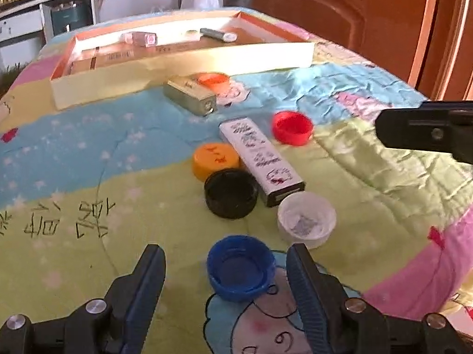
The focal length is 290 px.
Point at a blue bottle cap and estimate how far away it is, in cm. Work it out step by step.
Location: (239, 261)
Endpoints: (207, 268), (274, 268)
Size in the image = 274 − 207 = 67 px
True size ≈ 3.0 cm
Depth = focal length × true size ÷ size in the image = 290 × 3.0 ÷ 67 = 13.0 cm
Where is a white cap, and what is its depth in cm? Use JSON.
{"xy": [306, 217], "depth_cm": 15.2}
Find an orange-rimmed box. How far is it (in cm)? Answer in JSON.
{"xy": [131, 73], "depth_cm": 25.5}
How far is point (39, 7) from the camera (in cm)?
116.8
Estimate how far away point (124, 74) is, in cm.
25.4
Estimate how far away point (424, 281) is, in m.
0.119
